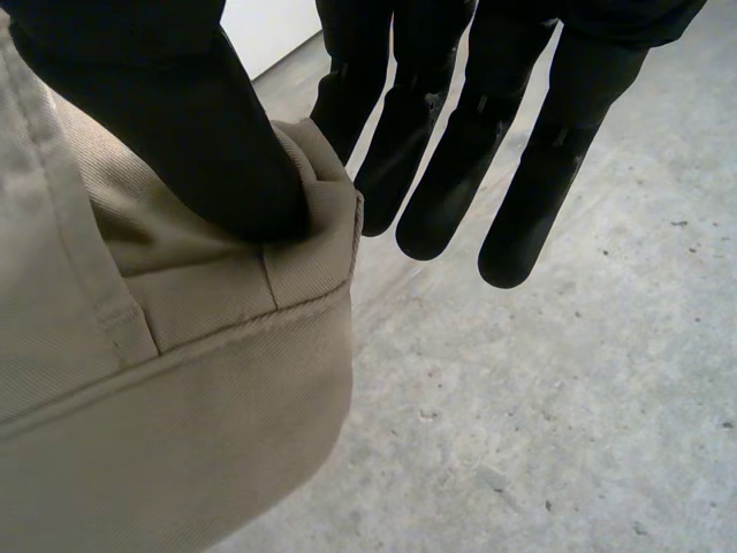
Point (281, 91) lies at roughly 98.4 cm from the camera.
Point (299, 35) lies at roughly 100.9 cm from the camera.
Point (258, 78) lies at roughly 101.0 cm from the camera.
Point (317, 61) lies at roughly 100.4 cm from the camera.
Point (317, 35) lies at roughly 103.8 cm from the camera.
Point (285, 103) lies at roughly 96.6 cm from the camera.
